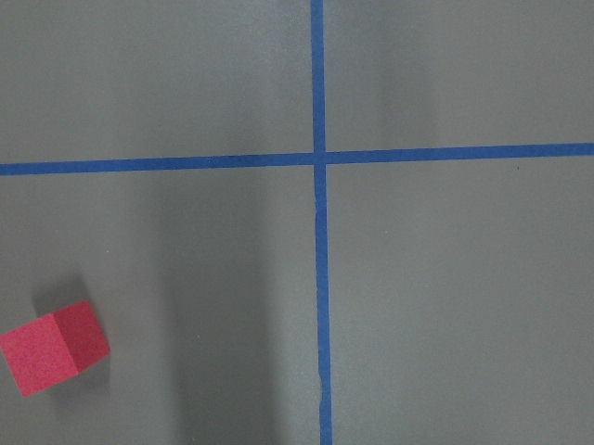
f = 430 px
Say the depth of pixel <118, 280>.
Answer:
368 millimeters
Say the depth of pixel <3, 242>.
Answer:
372 millimeters
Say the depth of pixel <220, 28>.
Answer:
356 millimeters
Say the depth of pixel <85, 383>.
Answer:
372 millimeters
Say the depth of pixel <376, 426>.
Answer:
360 millimeters
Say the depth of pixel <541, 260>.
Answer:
349 millimeters
